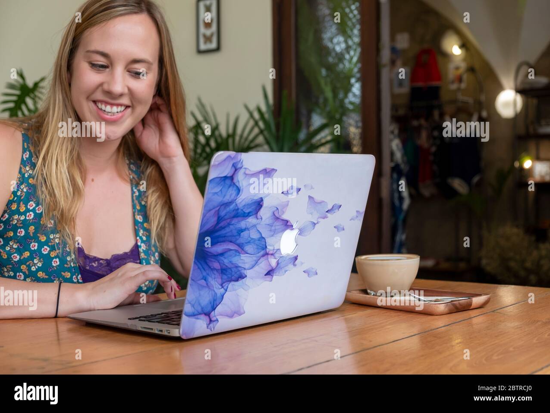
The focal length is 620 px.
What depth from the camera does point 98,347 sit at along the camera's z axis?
32.3 inches

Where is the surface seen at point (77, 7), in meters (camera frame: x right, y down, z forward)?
(-1.42, -1.43, 4.48)

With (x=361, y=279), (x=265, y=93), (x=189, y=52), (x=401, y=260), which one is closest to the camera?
(x=401, y=260)

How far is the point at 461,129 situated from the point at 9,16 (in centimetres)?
406

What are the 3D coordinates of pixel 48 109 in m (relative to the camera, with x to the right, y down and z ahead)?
(-0.54, -0.23, 1.49)

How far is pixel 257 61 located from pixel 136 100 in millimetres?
2497

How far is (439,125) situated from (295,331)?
16.7 ft

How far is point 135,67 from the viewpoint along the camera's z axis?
1440 millimetres

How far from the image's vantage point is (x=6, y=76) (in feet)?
16.4

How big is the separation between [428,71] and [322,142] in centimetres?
263

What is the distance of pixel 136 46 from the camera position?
142cm

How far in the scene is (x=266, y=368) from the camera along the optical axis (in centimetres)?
72

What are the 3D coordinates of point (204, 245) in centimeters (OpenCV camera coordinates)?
(-9, 5, 81)

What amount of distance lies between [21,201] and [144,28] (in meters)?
0.48

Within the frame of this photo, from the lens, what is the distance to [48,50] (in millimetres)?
4725

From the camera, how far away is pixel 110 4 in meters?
1.43

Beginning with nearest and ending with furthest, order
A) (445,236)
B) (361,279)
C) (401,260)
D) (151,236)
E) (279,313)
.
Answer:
(279,313) → (401,260) → (361,279) → (151,236) → (445,236)

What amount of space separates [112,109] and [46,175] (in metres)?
0.21

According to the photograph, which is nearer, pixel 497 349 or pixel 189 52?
pixel 497 349

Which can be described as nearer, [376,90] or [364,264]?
[364,264]

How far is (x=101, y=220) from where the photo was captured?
4.94 feet

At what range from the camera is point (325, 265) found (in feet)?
3.31

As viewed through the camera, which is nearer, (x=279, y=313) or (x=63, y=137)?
(x=279, y=313)
